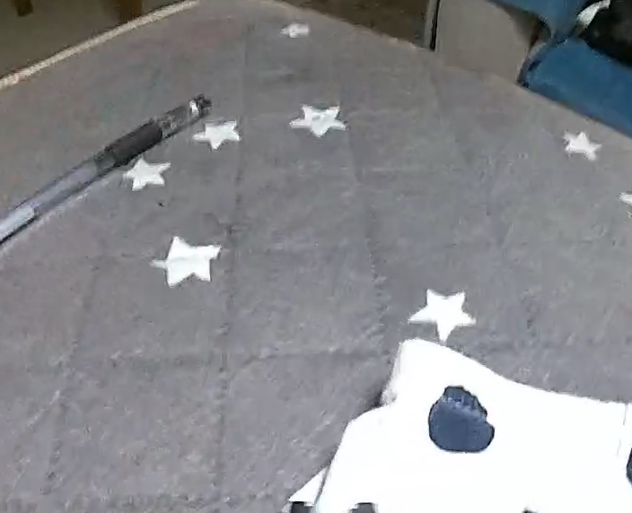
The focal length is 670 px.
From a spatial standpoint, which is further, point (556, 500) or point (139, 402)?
point (139, 402)

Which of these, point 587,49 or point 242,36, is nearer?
point 242,36

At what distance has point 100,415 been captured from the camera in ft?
0.770

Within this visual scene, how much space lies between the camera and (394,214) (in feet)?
1.051

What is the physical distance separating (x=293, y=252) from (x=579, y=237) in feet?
0.446

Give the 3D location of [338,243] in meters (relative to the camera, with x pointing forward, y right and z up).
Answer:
(0.304, 0.010, 0.006)

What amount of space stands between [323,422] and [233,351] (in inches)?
1.94

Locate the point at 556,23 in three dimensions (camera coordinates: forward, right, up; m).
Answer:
(1.089, 0.418, 0.425)

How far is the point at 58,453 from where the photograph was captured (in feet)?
0.727

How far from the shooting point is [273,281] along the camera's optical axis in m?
0.287

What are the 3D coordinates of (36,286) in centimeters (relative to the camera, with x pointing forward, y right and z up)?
(29.4, -13.0, -1.1)

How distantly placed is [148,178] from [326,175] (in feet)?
0.316

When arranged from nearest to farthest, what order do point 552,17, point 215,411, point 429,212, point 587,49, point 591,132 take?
point 215,411, point 429,212, point 591,132, point 552,17, point 587,49

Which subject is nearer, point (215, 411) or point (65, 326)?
point (215, 411)

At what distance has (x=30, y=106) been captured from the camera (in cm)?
44.9

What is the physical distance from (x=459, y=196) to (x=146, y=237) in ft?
0.506

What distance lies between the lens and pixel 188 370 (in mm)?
250

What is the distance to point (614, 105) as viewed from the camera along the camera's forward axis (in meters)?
1.083

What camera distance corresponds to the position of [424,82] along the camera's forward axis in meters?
0.435

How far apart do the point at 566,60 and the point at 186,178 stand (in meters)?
1.093

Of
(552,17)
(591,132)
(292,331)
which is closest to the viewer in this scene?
(292,331)

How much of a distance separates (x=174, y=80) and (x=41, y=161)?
0.117 metres

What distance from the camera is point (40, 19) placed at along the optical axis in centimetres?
270.3
